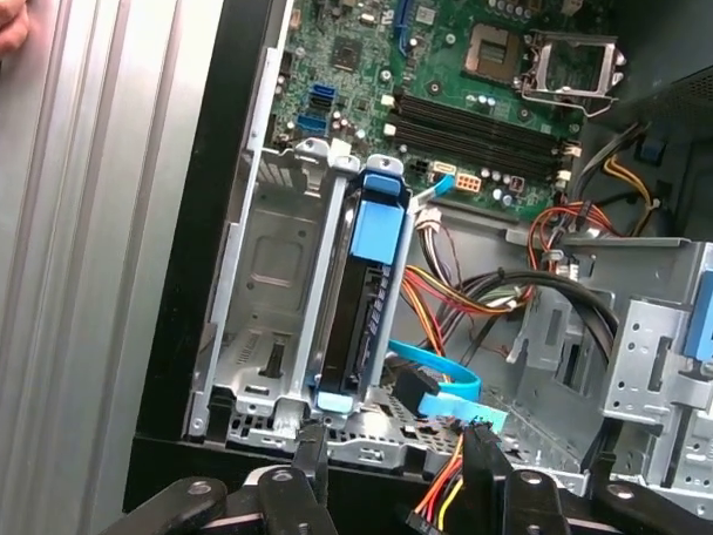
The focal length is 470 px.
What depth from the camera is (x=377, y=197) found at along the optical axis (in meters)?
0.217

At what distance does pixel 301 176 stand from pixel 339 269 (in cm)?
8.2

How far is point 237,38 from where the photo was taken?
0.190 meters

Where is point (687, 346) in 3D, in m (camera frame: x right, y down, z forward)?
(0.167, 0.040, 0.229)

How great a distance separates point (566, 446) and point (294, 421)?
18.9 centimetres

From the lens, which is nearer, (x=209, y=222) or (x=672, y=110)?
(x=209, y=222)

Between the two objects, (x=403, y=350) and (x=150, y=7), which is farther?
(x=150, y=7)

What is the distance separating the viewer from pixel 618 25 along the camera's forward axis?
362mm

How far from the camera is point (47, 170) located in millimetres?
347

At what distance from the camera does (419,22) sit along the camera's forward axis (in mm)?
353

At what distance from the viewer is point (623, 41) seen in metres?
0.354

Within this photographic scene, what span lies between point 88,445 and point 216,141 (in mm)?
298

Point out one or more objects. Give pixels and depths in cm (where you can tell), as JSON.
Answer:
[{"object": "flat blue data cable", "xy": [463, 384]}, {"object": "disk", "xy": [368, 323], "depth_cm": 22.4}, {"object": "drive cage", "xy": [256, 276], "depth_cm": 36.5}]

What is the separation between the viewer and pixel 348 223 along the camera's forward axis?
0.730 ft

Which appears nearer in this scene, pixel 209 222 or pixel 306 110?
pixel 209 222

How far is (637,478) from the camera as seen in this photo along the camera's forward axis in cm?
23.7

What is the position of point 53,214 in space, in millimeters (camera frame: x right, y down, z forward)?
(-229, -40, 349)

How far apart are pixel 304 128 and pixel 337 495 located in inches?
9.85
